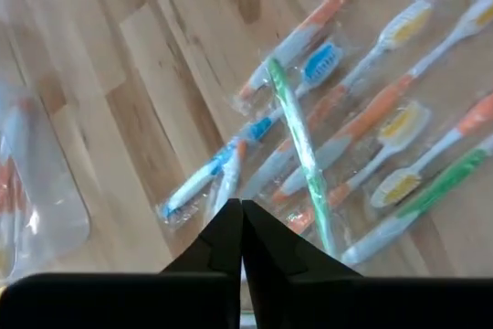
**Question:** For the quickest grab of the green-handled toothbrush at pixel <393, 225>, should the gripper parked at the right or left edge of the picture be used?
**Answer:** Right

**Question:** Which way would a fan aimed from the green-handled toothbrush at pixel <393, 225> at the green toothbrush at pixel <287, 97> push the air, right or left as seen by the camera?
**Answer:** Left

